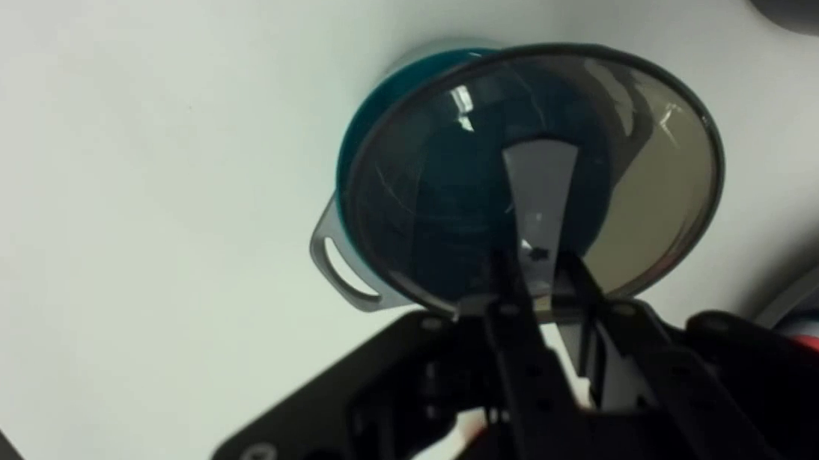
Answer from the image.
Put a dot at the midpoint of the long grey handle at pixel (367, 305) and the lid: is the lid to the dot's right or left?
right
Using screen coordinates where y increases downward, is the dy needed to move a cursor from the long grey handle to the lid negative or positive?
negative
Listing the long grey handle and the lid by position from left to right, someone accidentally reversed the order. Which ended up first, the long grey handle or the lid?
the lid
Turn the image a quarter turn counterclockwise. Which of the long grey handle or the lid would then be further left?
the lid
